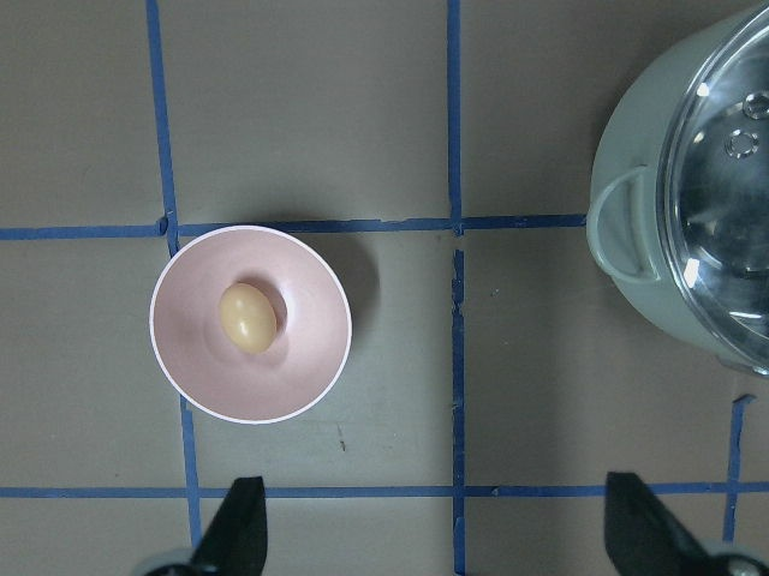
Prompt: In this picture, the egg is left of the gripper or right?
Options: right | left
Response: left

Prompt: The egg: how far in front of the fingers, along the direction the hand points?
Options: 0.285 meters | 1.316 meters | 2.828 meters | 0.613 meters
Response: 0.285 meters

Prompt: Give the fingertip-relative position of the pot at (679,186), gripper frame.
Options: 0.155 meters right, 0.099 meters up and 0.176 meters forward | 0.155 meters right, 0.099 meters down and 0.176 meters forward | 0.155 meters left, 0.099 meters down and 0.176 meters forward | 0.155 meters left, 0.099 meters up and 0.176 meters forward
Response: 0.155 meters right, 0.099 meters up and 0.176 meters forward

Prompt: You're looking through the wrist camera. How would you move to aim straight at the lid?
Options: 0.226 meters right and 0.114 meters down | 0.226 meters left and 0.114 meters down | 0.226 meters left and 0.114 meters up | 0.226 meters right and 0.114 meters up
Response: 0.226 meters right and 0.114 meters up

